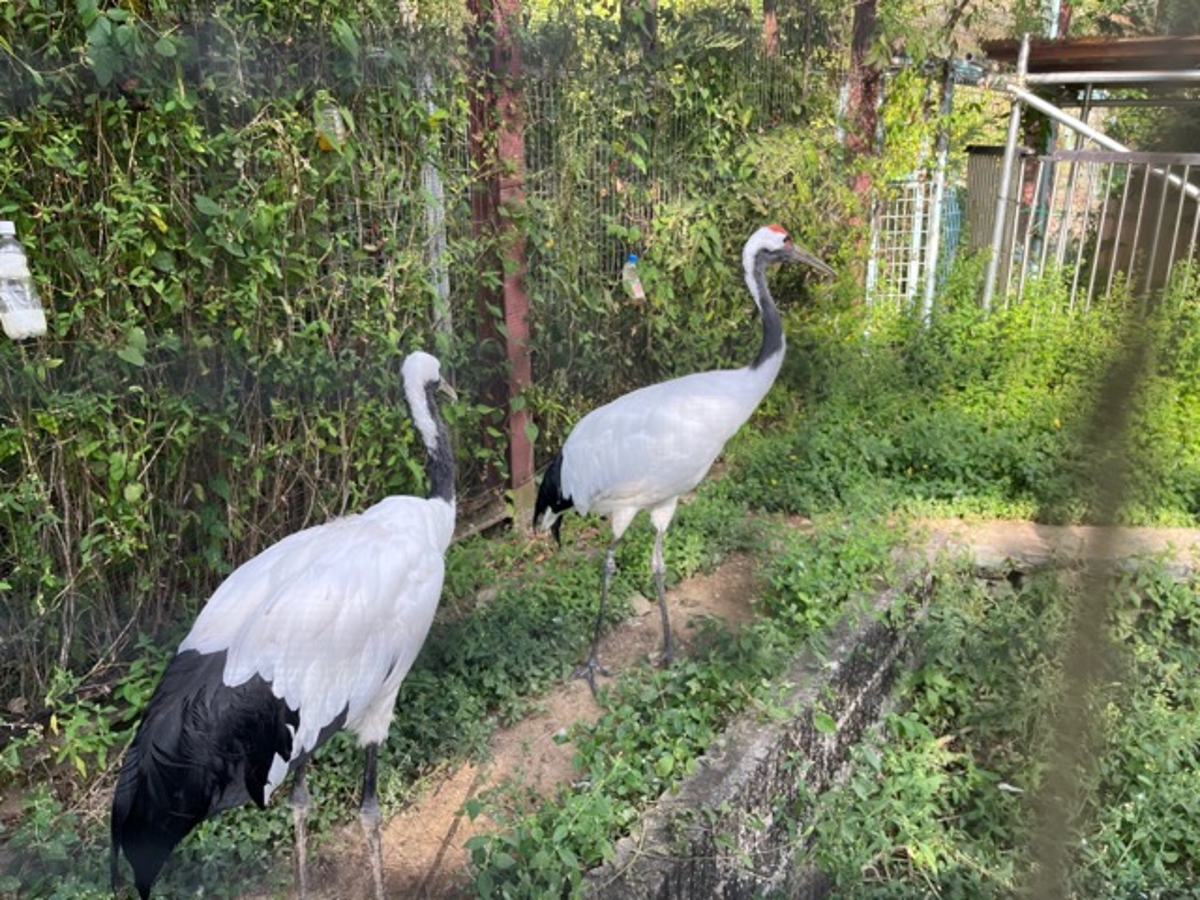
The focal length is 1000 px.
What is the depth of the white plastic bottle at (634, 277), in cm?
548.4
